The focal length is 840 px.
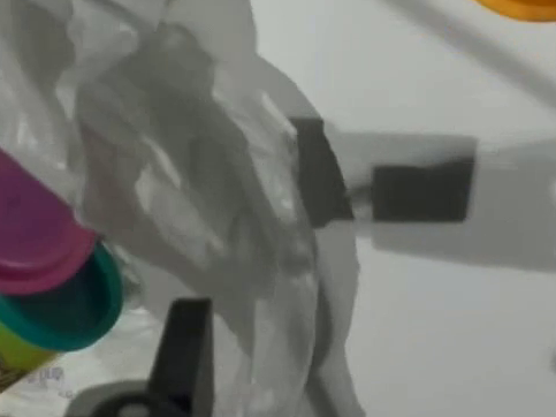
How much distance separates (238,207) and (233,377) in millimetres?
47

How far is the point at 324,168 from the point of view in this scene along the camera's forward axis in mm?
274

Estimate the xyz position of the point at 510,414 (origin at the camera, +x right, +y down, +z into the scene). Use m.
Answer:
(0.086, 0.077, 0.313)

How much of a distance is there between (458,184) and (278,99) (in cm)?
6.5

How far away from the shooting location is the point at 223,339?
0.775ft

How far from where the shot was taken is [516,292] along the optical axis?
289 millimetres

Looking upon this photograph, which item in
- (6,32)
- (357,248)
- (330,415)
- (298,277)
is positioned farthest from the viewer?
(330,415)

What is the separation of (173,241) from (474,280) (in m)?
0.12

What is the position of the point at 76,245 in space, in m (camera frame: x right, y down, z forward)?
(-0.055, 0.010, 0.232)

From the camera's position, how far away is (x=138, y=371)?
316 mm

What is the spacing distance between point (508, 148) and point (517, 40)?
0.112ft

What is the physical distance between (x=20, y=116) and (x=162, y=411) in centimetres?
9.1

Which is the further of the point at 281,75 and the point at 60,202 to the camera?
the point at 281,75

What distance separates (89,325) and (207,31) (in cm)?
9.8

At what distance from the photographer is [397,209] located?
27.9cm

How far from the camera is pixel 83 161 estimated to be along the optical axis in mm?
185

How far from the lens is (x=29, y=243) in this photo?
237 mm

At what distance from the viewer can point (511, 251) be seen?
282mm

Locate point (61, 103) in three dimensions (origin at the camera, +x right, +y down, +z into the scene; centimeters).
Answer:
(-4.8, -2.3, 18.6)

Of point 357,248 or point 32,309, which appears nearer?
point 32,309

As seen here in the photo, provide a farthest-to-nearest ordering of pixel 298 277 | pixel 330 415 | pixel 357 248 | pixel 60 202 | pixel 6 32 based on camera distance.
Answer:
1. pixel 330 415
2. pixel 357 248
3. pixel 298 277
4. pixel 60 202
5. pixel 6 32

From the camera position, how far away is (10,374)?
0.28 m

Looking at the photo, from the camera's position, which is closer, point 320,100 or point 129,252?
point 129,252
